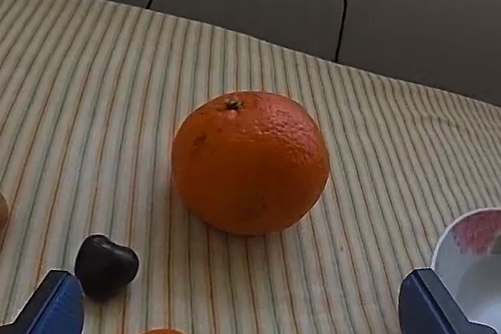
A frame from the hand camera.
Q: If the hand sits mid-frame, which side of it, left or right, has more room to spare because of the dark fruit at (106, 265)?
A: right
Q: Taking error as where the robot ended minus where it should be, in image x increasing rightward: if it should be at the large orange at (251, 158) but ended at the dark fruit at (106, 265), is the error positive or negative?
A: negative
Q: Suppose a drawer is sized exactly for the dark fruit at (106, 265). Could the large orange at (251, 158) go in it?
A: no
